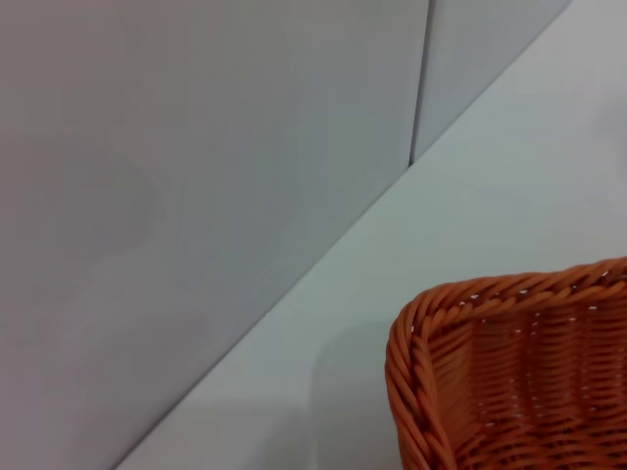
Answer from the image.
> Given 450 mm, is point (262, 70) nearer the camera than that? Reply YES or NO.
YES
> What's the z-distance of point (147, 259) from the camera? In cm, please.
22.4 cm
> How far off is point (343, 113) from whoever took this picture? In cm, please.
28.5 cm
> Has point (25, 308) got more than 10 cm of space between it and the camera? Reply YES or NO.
YES
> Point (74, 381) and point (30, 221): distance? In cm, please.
8.1 cm
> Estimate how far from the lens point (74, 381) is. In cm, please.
22.8 cm
